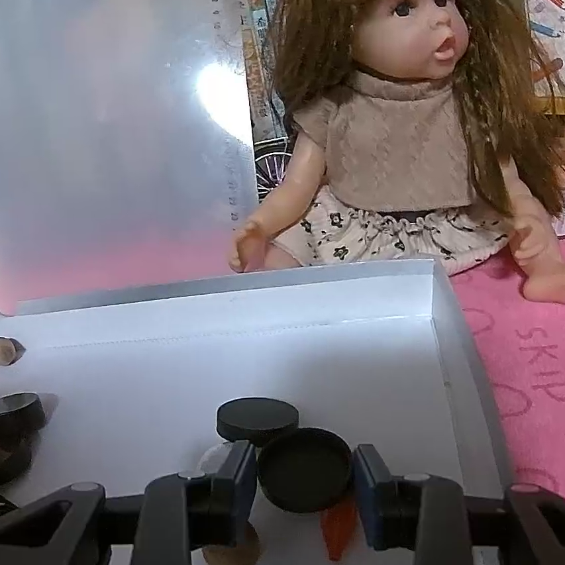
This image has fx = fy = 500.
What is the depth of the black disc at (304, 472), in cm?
17.1
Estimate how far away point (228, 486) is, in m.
0.100
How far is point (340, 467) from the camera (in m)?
0.159
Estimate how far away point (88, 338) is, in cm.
28.0
